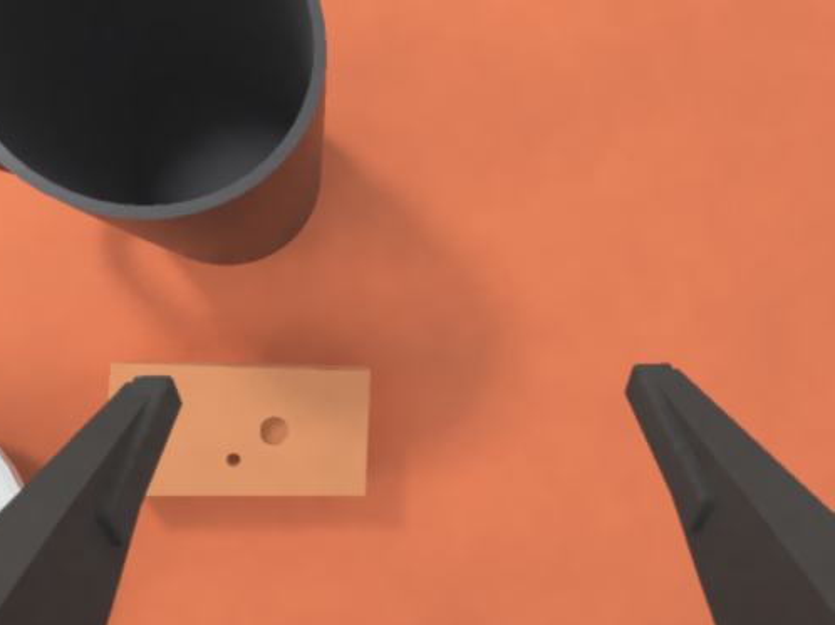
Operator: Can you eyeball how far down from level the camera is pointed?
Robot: 81 degrees
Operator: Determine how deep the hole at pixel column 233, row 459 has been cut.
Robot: 0.5 cm
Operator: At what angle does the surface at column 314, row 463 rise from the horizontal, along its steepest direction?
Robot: 0 degrees
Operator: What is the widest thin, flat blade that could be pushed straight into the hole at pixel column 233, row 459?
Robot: 0.5 cm
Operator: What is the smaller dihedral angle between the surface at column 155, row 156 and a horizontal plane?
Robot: 0 degrees
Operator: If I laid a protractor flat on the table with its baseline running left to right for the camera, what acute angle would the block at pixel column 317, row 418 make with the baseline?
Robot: 2 degrees
